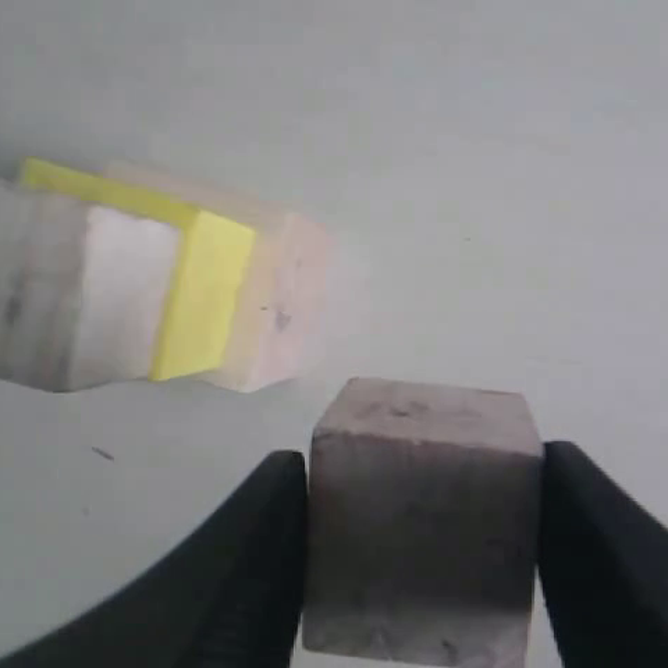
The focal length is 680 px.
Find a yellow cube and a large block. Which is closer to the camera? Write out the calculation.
Yellow cube: at (215, 251), depth ≈ 24.0 cm
Large block: at (425, 472), depth ≈ 10.5 cm
Comparison: 10.5 < 24.0
Closer to the camera: large block
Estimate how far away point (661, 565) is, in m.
0.08
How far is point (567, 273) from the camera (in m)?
0.34
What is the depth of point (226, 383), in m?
0.28
